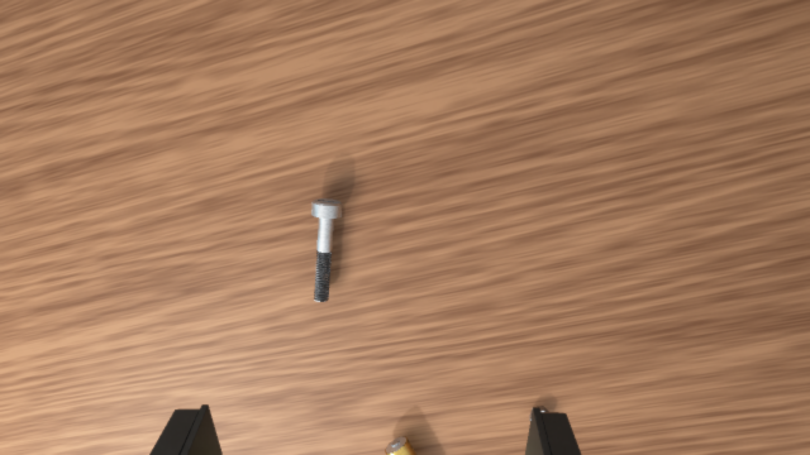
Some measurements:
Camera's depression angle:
74°
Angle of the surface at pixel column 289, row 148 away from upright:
90°
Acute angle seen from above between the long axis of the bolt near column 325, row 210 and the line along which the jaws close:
84°
